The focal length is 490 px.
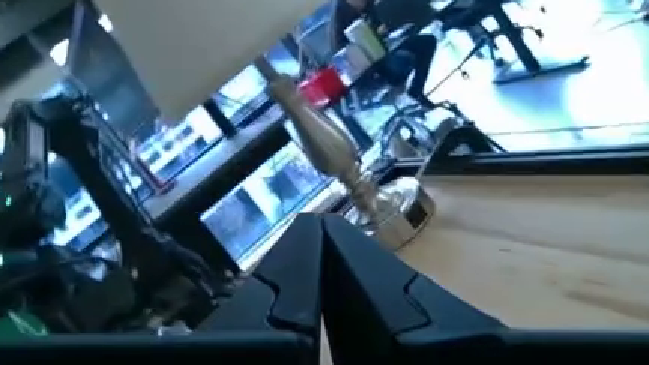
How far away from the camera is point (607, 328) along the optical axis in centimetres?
34.0

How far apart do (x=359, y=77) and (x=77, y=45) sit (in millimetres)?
1724

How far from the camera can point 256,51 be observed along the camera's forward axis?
1.497 ft

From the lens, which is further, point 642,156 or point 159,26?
point 159,26

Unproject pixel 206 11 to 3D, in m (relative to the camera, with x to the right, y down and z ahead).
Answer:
(-0.114, -0.165, 0.453)

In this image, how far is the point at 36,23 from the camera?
341.8 cm

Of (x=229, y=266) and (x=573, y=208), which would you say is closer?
(x=573, y=208)

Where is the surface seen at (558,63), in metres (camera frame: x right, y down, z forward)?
(1.534, -0.790, 3.317)

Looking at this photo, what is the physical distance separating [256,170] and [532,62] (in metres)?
2.937

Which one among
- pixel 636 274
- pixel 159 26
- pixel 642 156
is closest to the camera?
pixel 636 274

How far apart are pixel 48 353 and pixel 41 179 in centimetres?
54.1

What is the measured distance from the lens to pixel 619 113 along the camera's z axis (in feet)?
7.861

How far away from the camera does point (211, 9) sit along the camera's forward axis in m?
0.452

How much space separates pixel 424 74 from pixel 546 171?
3230 millimetres

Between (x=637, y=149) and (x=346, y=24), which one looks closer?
(x=637, y=149)

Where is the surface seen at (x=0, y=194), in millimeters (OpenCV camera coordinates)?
(-329, 13, 467)

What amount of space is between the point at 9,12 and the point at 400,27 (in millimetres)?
2845

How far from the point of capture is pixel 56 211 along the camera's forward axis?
1.522 ft

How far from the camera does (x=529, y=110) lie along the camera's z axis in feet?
10.112

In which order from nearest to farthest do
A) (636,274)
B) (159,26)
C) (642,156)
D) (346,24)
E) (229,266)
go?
(636,274), (642,156), (159,26), (229,266), (346,24)

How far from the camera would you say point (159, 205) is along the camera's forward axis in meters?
1.188

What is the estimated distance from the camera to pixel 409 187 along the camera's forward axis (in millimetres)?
645

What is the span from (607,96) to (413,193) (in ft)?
7.991
